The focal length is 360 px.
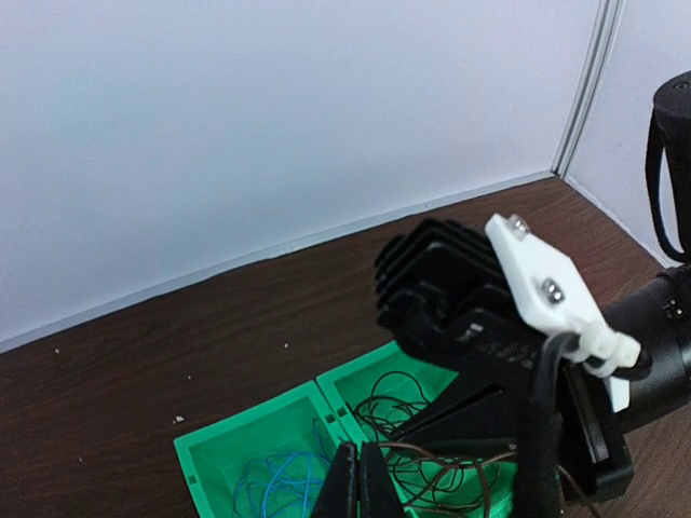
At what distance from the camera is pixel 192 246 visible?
1.441ft

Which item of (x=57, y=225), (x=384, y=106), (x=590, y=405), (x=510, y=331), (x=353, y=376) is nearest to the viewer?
(x=510, y=331)

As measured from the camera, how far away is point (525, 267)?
0.080 meters

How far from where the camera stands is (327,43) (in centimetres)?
34.4

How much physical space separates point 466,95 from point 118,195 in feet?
1.573

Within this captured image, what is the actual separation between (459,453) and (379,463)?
0.077 meters

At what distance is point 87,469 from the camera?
0.260 meters

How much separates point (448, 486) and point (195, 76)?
1.496 feet

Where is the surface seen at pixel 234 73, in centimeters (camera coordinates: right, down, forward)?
(-12.3, -20.1, 32.4)

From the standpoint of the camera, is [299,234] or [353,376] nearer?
[353,376]

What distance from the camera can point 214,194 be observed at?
0.407 metres

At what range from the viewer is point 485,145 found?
556 millimetres

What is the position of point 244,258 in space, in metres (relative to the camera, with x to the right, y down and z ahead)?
(-0.147, -0.015, 0.469)

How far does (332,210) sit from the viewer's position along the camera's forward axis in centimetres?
50.9

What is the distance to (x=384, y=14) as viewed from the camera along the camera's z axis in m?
0.344

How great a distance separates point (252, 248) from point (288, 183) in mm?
107

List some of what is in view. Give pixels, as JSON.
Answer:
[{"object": "thin brown wire", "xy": [446, 464]}]

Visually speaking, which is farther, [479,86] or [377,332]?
[479,86]
